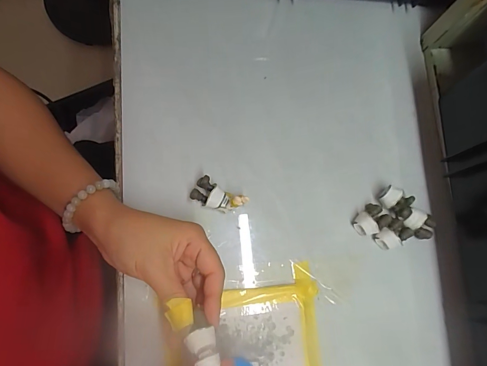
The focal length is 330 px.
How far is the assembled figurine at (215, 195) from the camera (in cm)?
31.0
